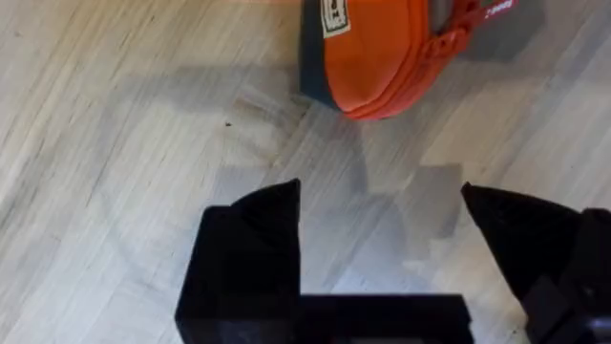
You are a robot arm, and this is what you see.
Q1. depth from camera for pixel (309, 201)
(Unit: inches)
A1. Maybe 10.4 in.

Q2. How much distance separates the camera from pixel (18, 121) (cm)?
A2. 23.5 cm or so.

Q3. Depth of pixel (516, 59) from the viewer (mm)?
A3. Looks like 265 mm.

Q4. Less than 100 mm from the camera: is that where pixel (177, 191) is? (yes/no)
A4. No.

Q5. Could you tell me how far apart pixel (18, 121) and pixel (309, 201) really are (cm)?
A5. approx 20.8 cm

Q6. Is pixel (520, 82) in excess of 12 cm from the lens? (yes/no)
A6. Yes.

